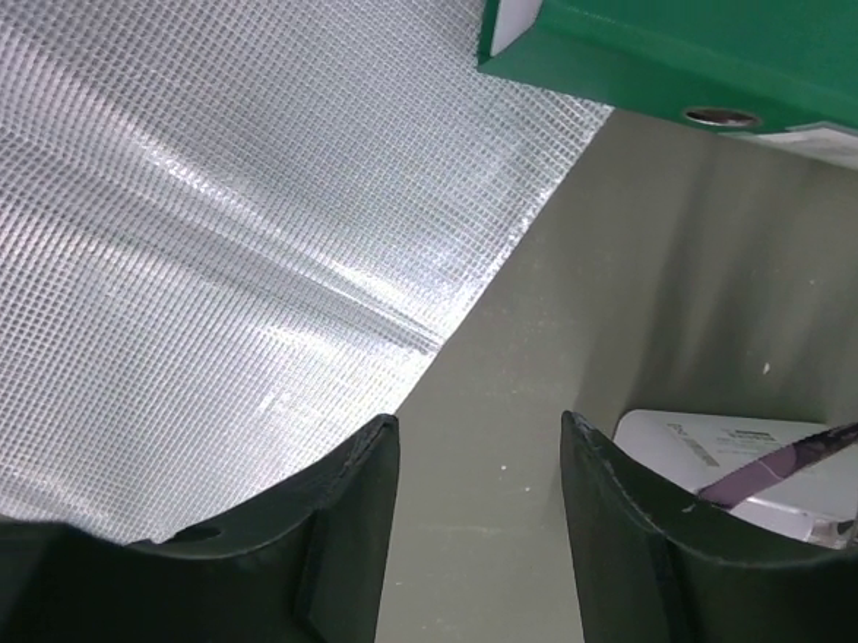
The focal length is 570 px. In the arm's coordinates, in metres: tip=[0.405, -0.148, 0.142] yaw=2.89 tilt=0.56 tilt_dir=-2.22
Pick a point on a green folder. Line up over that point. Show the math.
Green folder: at (828, 79)
Going straight down, the gripper lands at: (418, 303)
Error right in the picture ≈ 0.123 m
Error up in the picture ≈ 0.086 m
Picture right, in the arm's axes = (cos(yaw), sin(yaw)) = (cos(2.89), sin(2.89)) = (-0.969, 0.249)
Picture up, in the arm's axes = (-sin(yaw), cos(yaw)) = (-0.249, -0.969)
Move = error right × picture right + error up × picture up = 0.123 × (-0.969, 0.249) + 0.086 × (-0.249, -0.969) = (-0.141, -0.053) m
Goal = tip + move = (0.405, -0.148) + (-0.141, -0.053) = (0.264, -0.201) m
Length of the move = √((-0.141)² + (-0.053)²) = 0.151 m
Lined up already (within 0.02 m)? 0.151 ≥ 0.02, so no
